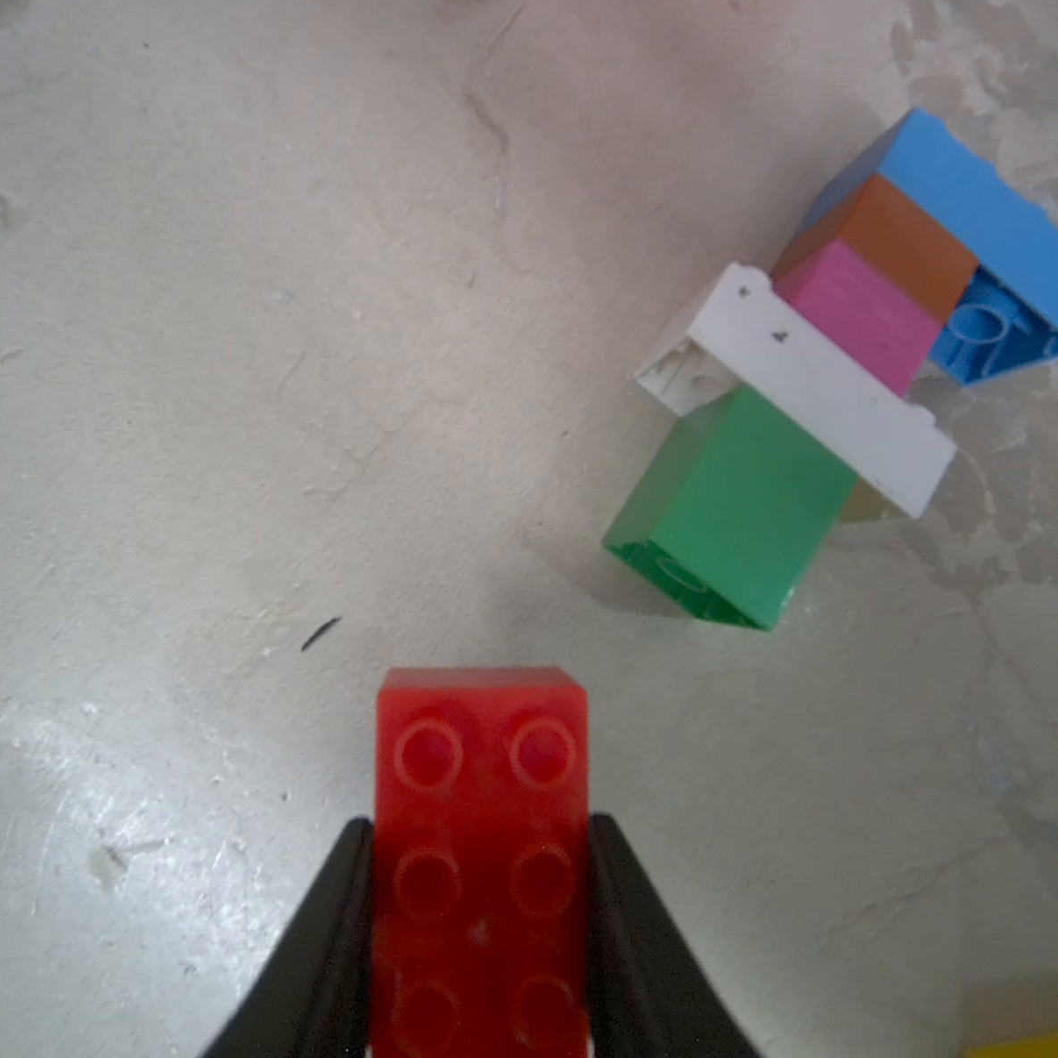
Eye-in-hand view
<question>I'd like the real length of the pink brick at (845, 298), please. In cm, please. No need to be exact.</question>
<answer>approx. 3 cm</answer>
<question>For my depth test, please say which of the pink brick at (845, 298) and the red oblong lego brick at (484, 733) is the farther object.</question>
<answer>the pink brick</answer>
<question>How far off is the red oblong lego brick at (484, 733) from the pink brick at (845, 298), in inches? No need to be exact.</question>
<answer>approx. 5 in</answer>
